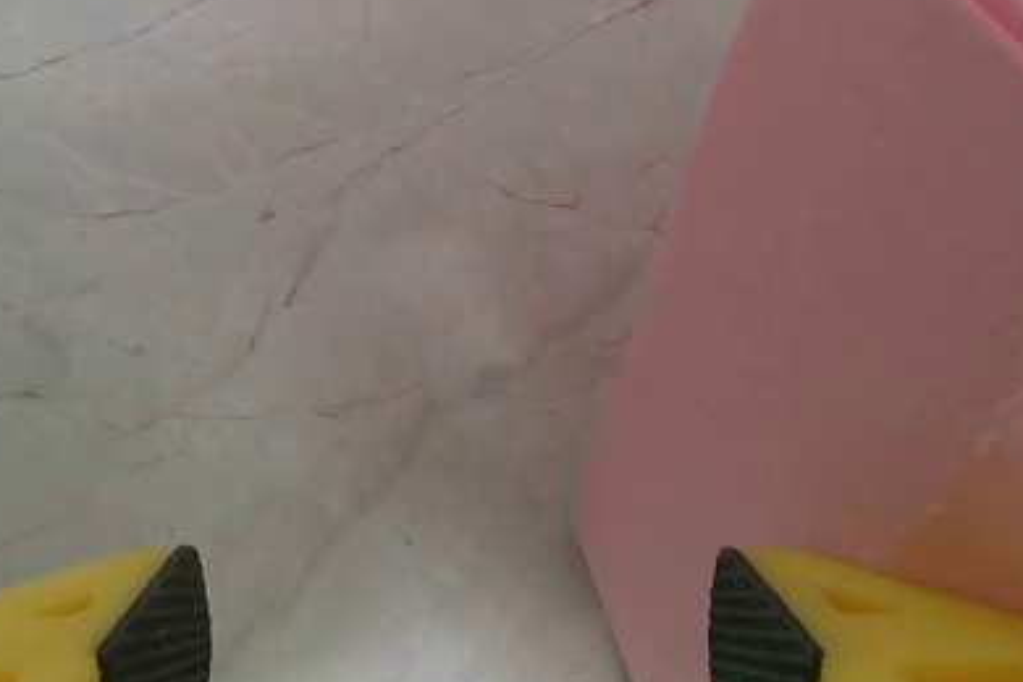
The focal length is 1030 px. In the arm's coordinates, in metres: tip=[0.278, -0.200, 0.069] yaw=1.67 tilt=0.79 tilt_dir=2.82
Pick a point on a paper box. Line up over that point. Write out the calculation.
Paper box: at (969, 342)
Where the gripper would land: (309, 560)
Offset right in the image ~ 0.024 m
Offset up in the image ~ 0.020 m
Image right, in the arm's axes = (cos(yaw), sin(yaw)) = (cos(1.67), sin(1.67)) = (-0.099, 0.995)
Image up, in the arm's axes = (-sin(yaw), cos(yaw)) = (-0.995, -0.099)
Move = offset right * image right + offset up * image up = 0.024 * (-0.099, 0.995) + 0.020 * (-0.995, -0.099) = (-0.022, 0.022) m
Target = tip + move = (0.278, -0.200) + (-0.022, 0.022) = (0.256, -0.178) m
Length of the move = sqrt((-0.022)**2 + 0.022**2) = 0.031 m
Lined up before the move (within 0.02 m)? 0.031 >= 0.02, so no
